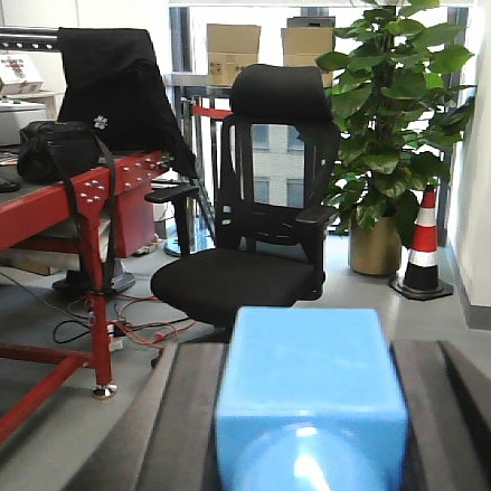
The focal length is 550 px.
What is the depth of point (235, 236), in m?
2.123
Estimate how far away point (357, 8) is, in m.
2.803
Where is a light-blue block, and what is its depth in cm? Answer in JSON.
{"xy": [311, 412], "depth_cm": 8.1}
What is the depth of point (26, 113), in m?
2.128
